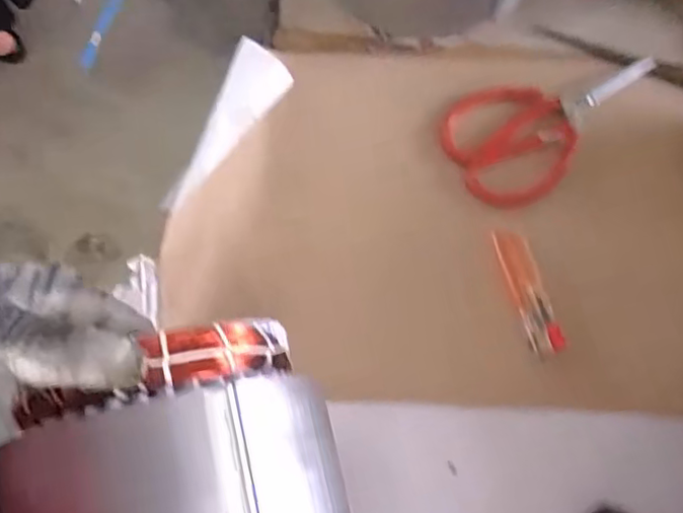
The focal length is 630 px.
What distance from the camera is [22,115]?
4.388ft

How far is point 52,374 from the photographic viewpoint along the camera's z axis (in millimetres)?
234

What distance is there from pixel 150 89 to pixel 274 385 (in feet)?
3.935

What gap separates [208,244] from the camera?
41.3 centimetres

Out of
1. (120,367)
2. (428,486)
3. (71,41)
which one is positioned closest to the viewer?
(120,367)

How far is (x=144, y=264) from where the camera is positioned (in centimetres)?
40.2

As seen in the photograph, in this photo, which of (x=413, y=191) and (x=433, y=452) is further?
(x=413, y=191)

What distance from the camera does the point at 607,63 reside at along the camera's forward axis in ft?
1.508

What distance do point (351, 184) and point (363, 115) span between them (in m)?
0.052

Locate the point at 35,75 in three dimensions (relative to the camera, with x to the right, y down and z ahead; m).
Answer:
(-0.644, -0.381, 1.318)

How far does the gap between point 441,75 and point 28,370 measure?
1.118ft

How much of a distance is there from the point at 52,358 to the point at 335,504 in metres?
0.143

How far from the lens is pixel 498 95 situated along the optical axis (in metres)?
0.454

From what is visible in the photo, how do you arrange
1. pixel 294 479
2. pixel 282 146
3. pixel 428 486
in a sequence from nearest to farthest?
pixel 294 479, pixel 428 486, pixel 282 146

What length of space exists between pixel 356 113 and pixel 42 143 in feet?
3.723

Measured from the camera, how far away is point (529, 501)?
1.227 ft

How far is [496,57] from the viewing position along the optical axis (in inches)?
18.26

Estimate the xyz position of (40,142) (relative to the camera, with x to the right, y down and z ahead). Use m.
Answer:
(-0.654, -0.247, 1.356)

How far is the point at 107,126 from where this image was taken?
4.436 feet

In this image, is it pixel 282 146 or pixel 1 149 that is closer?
pixel 282 146

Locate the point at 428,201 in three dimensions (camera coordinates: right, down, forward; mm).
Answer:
(60, -38, 434)

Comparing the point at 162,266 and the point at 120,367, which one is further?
the point at 162,266

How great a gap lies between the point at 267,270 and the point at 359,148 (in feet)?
0.351
